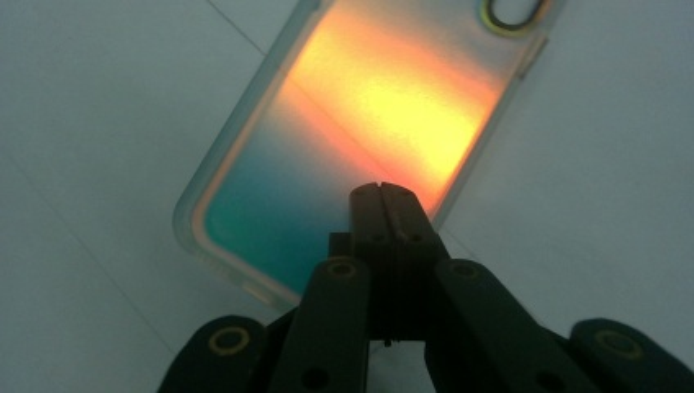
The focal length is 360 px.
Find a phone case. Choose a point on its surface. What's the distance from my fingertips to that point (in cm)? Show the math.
Where the fingertips would meet: pixel (374, 216), depth ≈ 11.2 cm
Phone case: pixel (383, 81), depth ≈ 11.9 cm
Forward = object depth − fingertip depth = 11.9 − 11.2 = 0.7 cm
Right of the fingertips ≈ 0.4 cm
Down from the fingertips ≈ -4.5 cm
Straight-line distance = √(forward² + right² + down²) = √(0.7² + 0.4² + (-4.5)²) = 4.6 cm
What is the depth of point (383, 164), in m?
0.12
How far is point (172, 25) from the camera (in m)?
0.13
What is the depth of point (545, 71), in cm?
11.4
